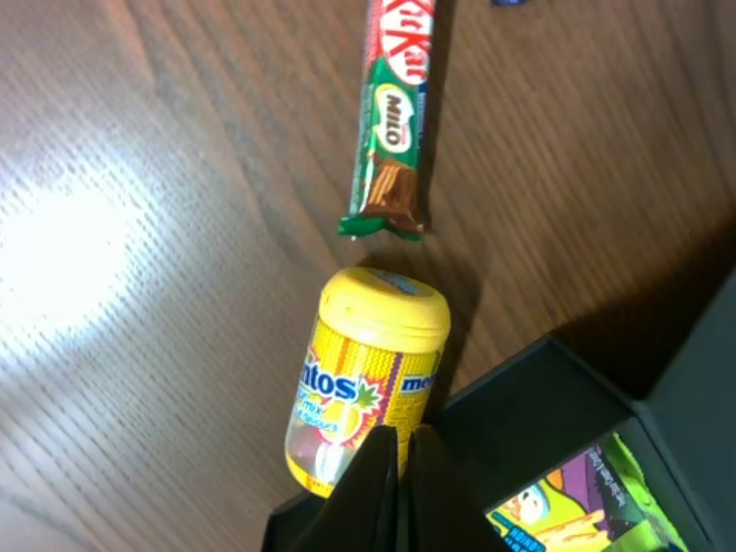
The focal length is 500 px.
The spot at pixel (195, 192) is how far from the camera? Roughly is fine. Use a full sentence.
From the viewpoint of this photo, the spot at pixel (195, 192) is 234 mm away.
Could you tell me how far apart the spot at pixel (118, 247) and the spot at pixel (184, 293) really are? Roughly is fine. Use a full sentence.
distance from the spot at pixel (118, 247) to the spot at pixel (184, 293) is roughly 36 mm
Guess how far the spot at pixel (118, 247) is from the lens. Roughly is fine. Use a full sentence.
The distance from the camera to the spot at pixel (118, 247) is 239 mm.
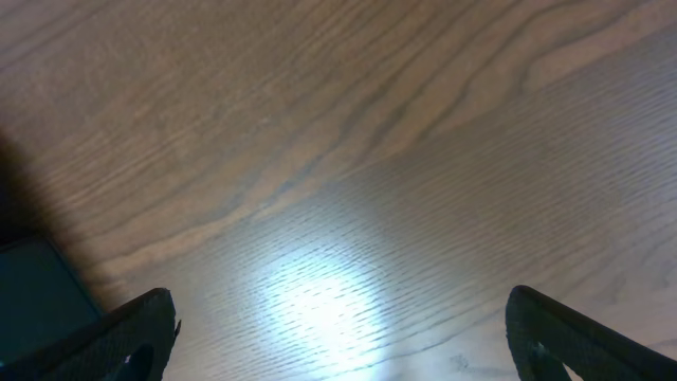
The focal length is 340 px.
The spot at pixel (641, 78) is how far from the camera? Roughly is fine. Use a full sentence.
From the viewpoint of this photo, the spot at pixel (641, 78) is 222 mm away.
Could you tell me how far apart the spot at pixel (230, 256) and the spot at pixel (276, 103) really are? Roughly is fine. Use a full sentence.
distance from the spot at pixel (230, 256) to the spot at pixel (276, 103) is roughly 135 mm
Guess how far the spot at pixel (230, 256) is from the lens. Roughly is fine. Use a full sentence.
The distance from the camera to the spot at pixel (230, 256) is 291 mm.
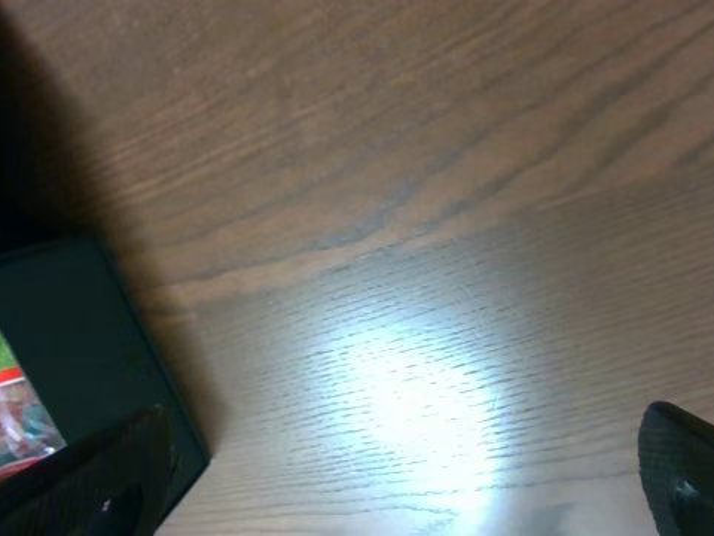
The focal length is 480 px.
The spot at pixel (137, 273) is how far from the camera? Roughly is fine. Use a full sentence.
From the viewpoint of this photo, the spot at pixel (137, 273) is 321 mm away.
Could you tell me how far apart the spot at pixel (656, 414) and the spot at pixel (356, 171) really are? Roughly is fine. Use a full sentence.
distance from the spot at pixel (656, 414) to the spot at pixel (356, 171) is roughly 200 mm
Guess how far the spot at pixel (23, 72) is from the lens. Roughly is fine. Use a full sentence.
The distance from the camera to the spot at pixel (23, 72) is 299 mm.
